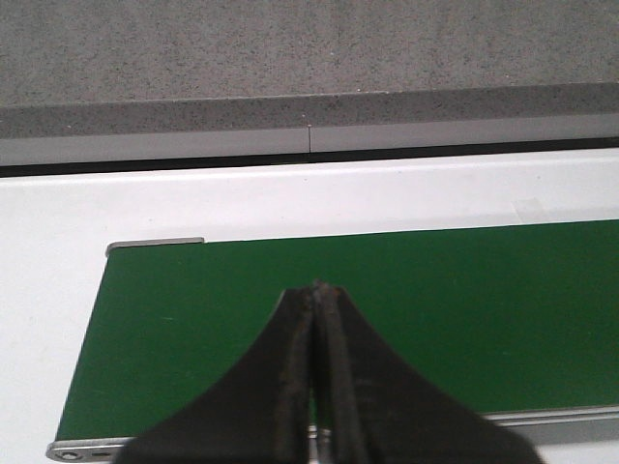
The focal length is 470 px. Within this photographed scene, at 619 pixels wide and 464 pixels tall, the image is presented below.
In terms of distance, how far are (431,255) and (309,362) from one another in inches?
11.93

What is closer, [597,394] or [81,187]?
[597,394]

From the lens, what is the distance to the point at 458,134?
0.545m

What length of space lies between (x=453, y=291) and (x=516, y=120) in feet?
0.879

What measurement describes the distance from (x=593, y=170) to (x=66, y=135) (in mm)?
579

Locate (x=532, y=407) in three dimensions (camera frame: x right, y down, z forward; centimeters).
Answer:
(13.7, 12.2, 29.6)

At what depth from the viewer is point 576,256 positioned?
0.373m

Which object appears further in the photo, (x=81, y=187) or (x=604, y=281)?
(x=81, y=187)

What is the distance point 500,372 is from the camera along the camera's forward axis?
0.311 metres

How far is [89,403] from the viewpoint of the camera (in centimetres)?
30.3

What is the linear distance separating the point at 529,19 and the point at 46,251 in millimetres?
606

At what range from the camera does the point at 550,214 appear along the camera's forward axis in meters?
0.494

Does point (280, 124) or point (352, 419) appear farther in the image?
point (280, 124)

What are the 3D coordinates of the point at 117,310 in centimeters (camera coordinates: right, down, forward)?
(-14.2, 7.4, 35.0)

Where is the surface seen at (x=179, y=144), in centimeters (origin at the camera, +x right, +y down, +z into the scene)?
(-15.1, -7.6, 54.6)

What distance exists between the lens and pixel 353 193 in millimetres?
520

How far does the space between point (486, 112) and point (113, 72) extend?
402 mm

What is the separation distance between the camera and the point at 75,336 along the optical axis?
409 mm

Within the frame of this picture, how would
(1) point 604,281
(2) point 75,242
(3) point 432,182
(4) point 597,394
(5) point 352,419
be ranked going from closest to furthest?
(5) point 352,419, (4) point 597,394, (1) point 604,281, (2) point 75,242, (3) point 432,182

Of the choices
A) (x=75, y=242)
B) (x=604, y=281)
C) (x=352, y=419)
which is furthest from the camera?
(x=75, y=242)

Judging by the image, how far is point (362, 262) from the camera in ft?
1.226

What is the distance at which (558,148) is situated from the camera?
566 millimetres

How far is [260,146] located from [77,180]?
0.688ft
